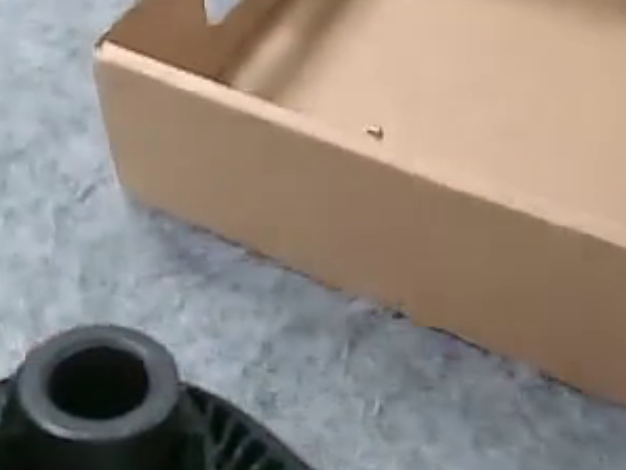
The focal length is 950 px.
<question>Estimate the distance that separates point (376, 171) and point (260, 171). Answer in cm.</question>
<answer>Around 3.9 centimeters</answer>
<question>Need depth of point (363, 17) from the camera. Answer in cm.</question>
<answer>Around 38.9 centimeters</answer>
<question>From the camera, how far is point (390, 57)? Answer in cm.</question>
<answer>Around 37.5 centimeters</answer>
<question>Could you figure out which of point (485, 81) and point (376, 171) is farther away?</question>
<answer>Point (485, 81)</answer>
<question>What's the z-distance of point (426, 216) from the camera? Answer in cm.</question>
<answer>Around 25.9 centimeters</answer>
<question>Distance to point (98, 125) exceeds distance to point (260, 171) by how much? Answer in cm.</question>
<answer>Around 7.7 centimeters</answer>
